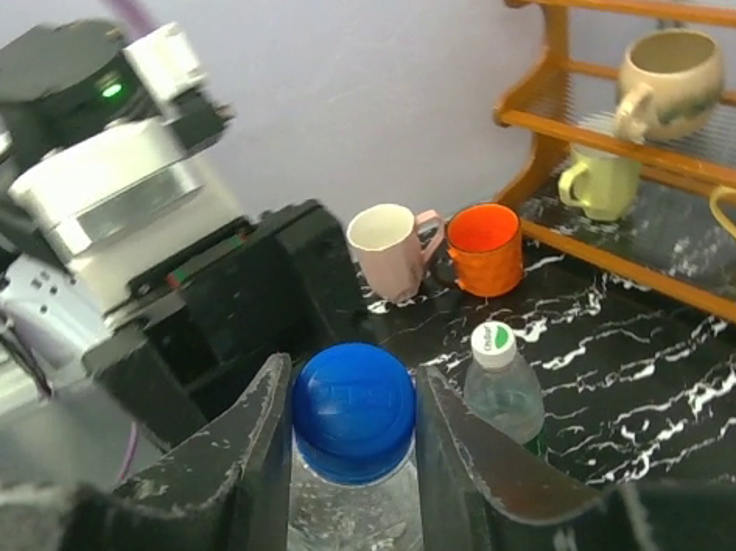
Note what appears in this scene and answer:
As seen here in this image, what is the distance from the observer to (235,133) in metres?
0.77

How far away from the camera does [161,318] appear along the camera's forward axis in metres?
0.21

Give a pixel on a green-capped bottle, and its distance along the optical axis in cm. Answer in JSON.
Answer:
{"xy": [501, 388], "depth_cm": 46.4}

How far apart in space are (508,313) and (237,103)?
0.42m

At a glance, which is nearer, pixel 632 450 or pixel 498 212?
pixel 632 450

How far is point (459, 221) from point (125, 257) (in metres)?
0.58

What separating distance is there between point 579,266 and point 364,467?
2.277ft

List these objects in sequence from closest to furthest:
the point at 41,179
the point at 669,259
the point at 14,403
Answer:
the point at 41,179 < the point at 669,259 < the point at 14,403

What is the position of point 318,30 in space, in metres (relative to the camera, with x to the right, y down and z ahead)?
(-0.059, -0.289, 0.725)

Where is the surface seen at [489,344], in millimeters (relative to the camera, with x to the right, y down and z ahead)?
(88, 50, 441)

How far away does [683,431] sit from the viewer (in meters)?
0.59

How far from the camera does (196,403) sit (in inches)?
9.05

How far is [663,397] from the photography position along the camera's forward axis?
2.032ft

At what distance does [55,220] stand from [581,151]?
665mm

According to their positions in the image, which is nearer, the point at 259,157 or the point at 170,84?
the point at 170,84

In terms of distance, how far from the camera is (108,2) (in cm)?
64.0

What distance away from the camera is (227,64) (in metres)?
0.72

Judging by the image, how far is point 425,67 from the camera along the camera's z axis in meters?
0.80
